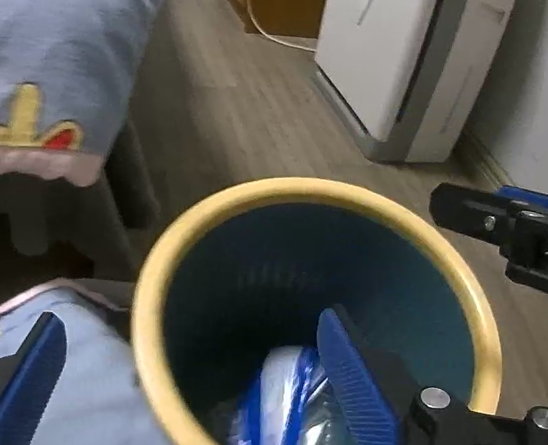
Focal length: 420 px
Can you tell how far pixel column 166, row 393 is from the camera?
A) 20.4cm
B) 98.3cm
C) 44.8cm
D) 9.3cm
A
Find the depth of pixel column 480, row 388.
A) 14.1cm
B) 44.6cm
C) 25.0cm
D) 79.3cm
C
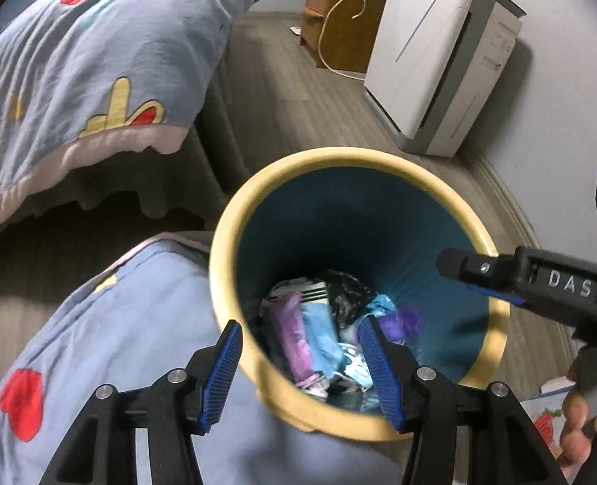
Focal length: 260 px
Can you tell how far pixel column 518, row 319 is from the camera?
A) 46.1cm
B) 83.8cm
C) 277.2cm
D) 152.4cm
A
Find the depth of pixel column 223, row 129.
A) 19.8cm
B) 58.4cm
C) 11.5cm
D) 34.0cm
D
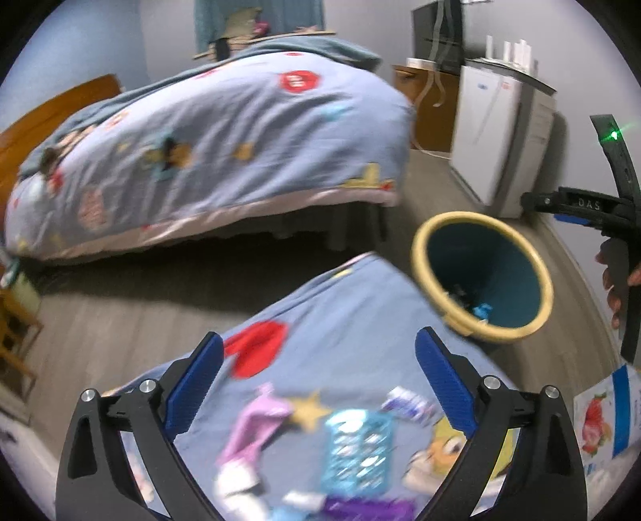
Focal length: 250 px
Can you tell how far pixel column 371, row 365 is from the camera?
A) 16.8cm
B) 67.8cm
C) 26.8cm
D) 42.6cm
C
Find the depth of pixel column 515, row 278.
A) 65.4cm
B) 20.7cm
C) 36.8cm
C
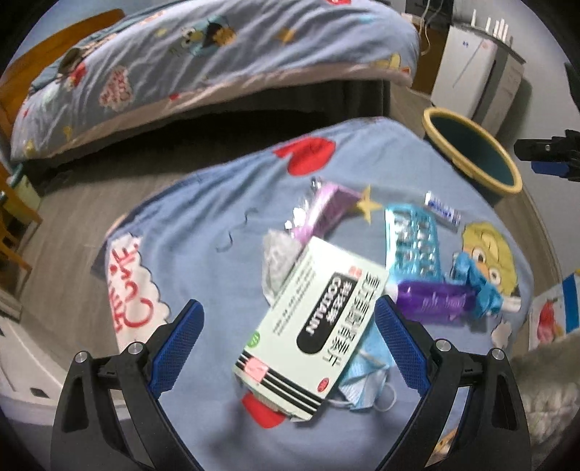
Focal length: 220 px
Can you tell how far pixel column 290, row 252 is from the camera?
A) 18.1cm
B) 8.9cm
A
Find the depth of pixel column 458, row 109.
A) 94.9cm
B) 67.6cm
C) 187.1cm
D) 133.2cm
B
